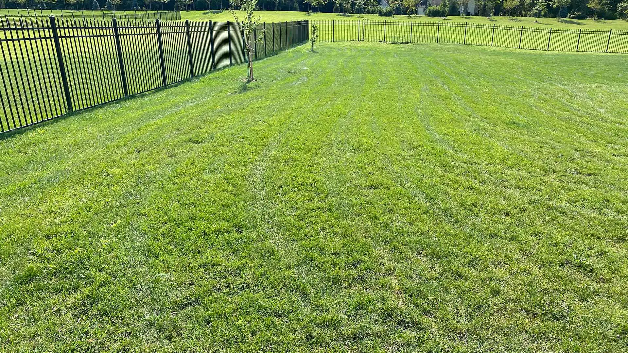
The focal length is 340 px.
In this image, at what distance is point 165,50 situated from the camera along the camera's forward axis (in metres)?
10.4

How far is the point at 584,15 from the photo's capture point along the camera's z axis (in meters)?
52.9

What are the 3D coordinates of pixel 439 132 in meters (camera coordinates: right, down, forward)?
(2.47, -0.87, 6.65)

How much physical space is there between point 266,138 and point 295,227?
2855 millimetres

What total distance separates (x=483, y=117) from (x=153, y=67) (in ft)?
32.5

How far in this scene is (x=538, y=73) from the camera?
13812 mm

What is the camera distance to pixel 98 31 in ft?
23.9

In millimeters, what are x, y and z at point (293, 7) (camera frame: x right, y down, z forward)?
(-4447, -36239, 72188)

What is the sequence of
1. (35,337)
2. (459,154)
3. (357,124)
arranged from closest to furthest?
(35,337) < (459,154) < (357,124)

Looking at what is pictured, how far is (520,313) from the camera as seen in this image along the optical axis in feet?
8.61

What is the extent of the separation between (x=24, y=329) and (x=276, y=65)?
13.1 meters

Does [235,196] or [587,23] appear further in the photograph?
[587,23]

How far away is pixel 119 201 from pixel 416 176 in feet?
12.6

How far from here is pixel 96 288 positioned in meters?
2.73

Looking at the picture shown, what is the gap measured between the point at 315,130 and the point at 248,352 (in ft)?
15.6

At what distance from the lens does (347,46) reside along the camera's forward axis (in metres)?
26.2

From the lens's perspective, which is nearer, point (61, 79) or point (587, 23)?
point (61, 79)

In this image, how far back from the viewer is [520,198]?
430cm

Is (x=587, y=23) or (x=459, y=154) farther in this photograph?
(x=587, y=23)

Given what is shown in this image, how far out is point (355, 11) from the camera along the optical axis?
65.9 metres

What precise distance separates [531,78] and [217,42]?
39.2 ft

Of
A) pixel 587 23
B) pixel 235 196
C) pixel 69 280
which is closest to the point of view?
pixel 69 280

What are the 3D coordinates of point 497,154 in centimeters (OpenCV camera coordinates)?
(308, -38, 567)
